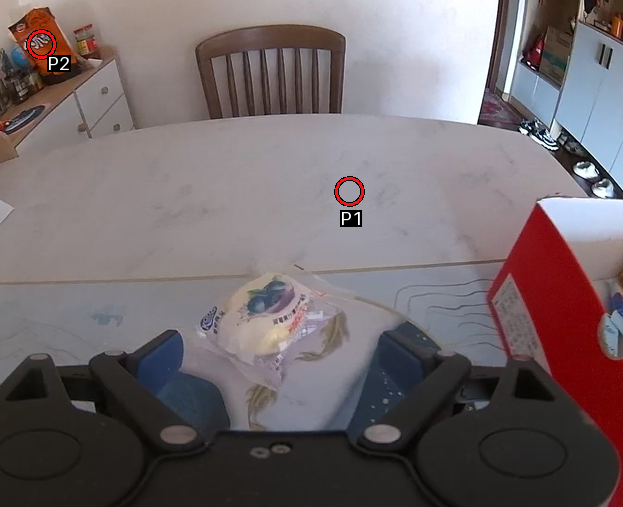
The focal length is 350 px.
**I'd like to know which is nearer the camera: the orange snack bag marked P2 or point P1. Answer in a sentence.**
Point P1 is closer.

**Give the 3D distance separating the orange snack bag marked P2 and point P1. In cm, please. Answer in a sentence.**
I'd say 97.5 cm.

